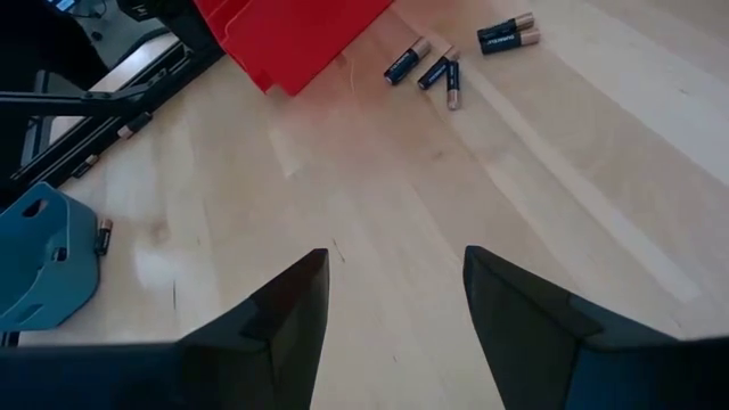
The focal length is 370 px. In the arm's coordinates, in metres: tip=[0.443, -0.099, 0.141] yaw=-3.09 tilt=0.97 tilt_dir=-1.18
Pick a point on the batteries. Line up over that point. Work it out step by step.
Batteries: pixel (449, 70)
Going straight down, the gripper lands at: (485, 342)
Error right in the picture ≈ 0.008 m, ignoring height (the point only appears left of the landing spot because of the viewpoint)
Error up in the picture ≈ 0.207 m
Picture right, in the arm's axes = (cos(yaw), sin(yaw)) = (cos(-3.09), sin(-3.09)) = (-0.999, -0.052)
Picture up, in the arm's axes = (-sin(yaw), cos(yaw)) = (0.052, -0.999)
Move = error right × picture right + error up × picture up = 0.008 × (-0.999, -0.052) + 0.207 × (0.052, -0.999) = (0.003, -0.207) m
Target = tip + move = (0.443, -0.099) + (0.003, -0.207) = (0.446, -0.306) m
Length of the move = √(0.003² + (-0.207)²) = 0.207 m
Lined up before moving (within 0.02 m)? 0.207 ≥ 0.02, so no
